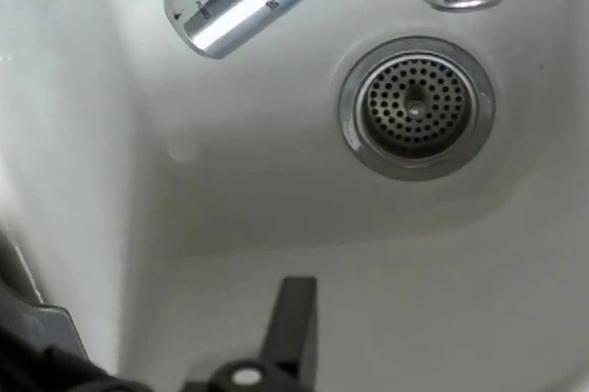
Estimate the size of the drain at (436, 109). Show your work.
Real size ≈ 11.4 cm
Endpoints: (339, 109), (493, 109)
Size in pixels = 493 - 339 = 154 px
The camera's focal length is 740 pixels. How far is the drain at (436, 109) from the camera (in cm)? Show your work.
Distance = focal length * real size / size in pixels = 740 * 11.4 / 154 = 54.8 cm
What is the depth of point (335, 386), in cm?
50.0
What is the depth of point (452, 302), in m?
0.556
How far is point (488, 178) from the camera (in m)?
0.577
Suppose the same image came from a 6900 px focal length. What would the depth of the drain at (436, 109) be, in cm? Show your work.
Distance = focal length * real size / size in pixels = 6900 * 11.4 / 154 = 510.8 cm
